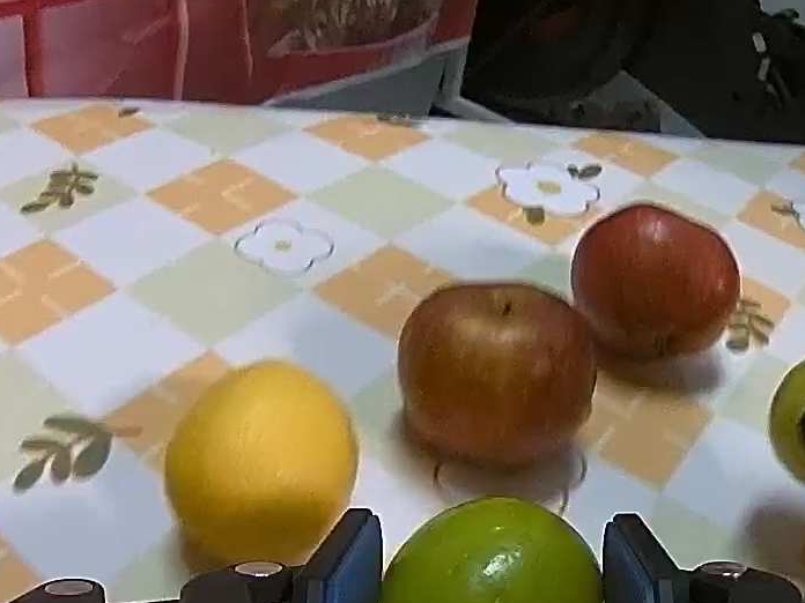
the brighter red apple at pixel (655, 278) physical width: 7 centimetres
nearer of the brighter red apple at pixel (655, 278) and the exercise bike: the brighter red apple
